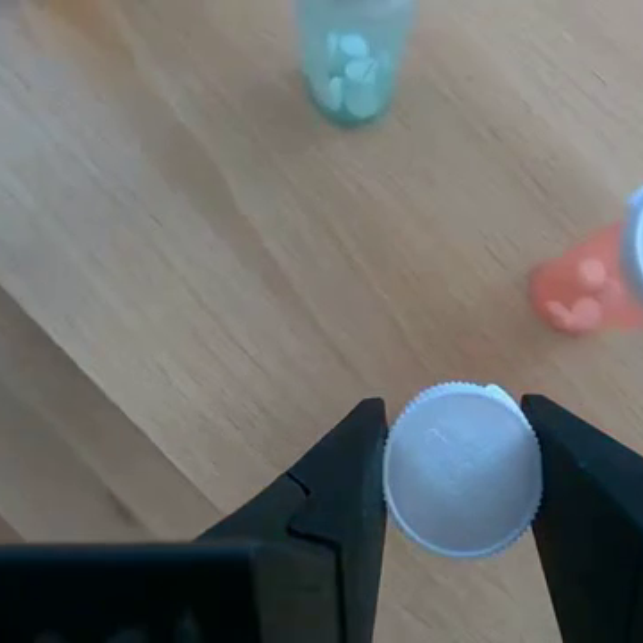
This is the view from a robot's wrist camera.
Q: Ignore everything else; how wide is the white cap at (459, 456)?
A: ~24 mm
